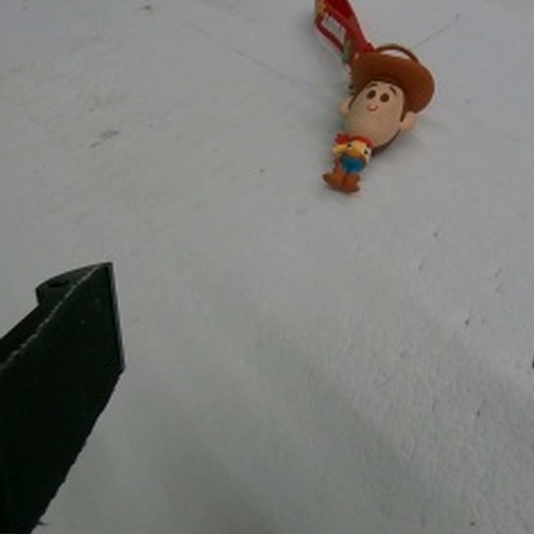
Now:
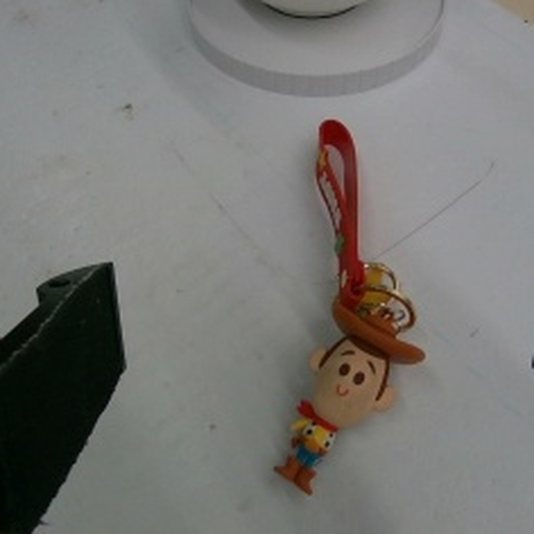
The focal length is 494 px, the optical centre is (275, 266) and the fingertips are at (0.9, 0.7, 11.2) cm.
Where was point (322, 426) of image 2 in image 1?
[359, 140]
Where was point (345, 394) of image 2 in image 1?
[375, 109]
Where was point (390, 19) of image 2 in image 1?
out of view
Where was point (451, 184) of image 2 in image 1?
[428, 26]
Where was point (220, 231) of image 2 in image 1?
[243, 65]
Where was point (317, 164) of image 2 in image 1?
[317, 16]
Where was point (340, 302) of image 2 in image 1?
[357, 59]
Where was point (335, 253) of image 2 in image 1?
[344, 63]
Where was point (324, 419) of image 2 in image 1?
[360, 135]
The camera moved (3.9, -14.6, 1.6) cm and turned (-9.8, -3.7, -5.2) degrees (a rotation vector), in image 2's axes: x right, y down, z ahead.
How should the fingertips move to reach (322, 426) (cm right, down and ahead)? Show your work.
Same point in image 1: (359, 140)
Lens distortion: small
With the camera's turn undone = (359, 140) rotated by (9.8, 3.7, 5.2) degrees = (414, 53)
Disparity in y = 53 − 426 = -373 px
Pixels from centre = 53 − 266 = -213 px
Depth = (focal length × move down − pixels from centre × move ahead) ÷ disparity = (494 × (-14.6) − (-213) × 1.6) ÷ (-373) = (-7212.4 − (-340.8)) ÷ (-373) = -6871.6 ÷ (-373) = 18.4 cm
Right of the camera = (x − centre x) × depth ÷ focal length = (322 − 275) × 18.4 ÷ 494 = 1.8 cm
Down from the camera = (y − centre y) × depth ÷ focal length = (426 − 266) × 18.4 ÷ 494 = 6.0 cm
From the fingertips = (right, down, depth) − fingertips = (1.8, 6.0, 18.4) − (0.9, 0.7, 11.2) = (0.9, 5.3, 7.2) cm
Between the fingers? no
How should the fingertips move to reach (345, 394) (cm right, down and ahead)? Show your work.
Same point in image 1: (375, 109)
Lens distortion: small
With the camera's turn undone = (375, 109) rotated by (9.8, 3.7, 5.2) degrees = (437, 18)
Disparity in y = 18 − 394 = -376 px
Pixels from centre = 18 − 266 = -248 px
Depth = (focal length × move down − pixels from centre × move ahead) ÷ disparity = (494 × (-14.6) − (-248) × 1.6) ÷ (-376) = (-7212.4 − (-396.8)) ÷ (-376) = -6815.6 ÷ (-376) = 18.1 cm
Right of the camera = (x − centre x) × depth ÷ focal length = (345 − 275) × 18.1 ÷ 494 = 2.6 cm
Down from the camera = (y − centre y) × depth ÷ focal length = (394 − 266) × 18.1 ÷ 494 = 4.7 cm
From the fingertips = (right, down, depth) − fingertips = (2.6, 4.7, 18.1) − (0.9, 0.7, 11.2) = (1.7, 4.0, 6.9) cm
Between the fingers? no
